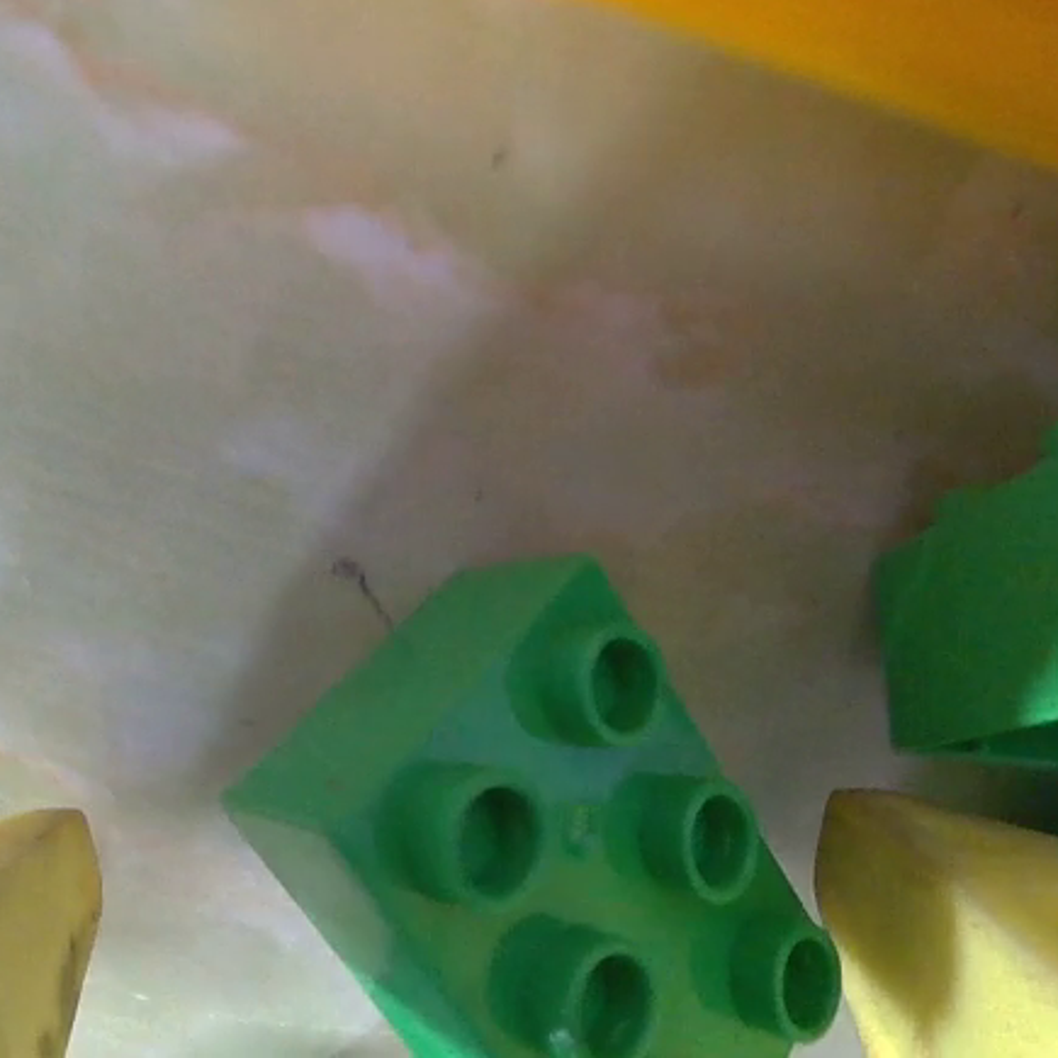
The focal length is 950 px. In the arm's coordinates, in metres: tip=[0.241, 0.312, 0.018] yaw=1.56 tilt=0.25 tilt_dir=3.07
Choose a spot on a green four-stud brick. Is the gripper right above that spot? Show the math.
Green four-stud brick: pixel (567, 825)
Where the gripper would land: (457, 847)
Gap right in the image ≈ 0.008 m
Gap up in the image ≈ 0.014 m
Image right, in the arm's axes = (cos(yaw), sin(yaw)) = (cos(1.56), sin(1.56)) = (0.011, 1.000)
Image up, in the arm's axes = (-sin(yaw), cos(yaw)) = (-1.000, 0.011)
Move = gap right * image right + gap up * image up = 0.008 * (0.011, 1.000) + 0.014 * (-1.000, 0.011) = (-0.014, 0.008) m
New position = tip + move = (0.241, 0.312) + (-0.014, 0.008) = (0.227, 0.320) m
Distance to move = sqrt((-0.014)^2 + 0.008^2) = 0.016 m
Lined up (within 0.02 m)? 0.016 < 0.02, so yes
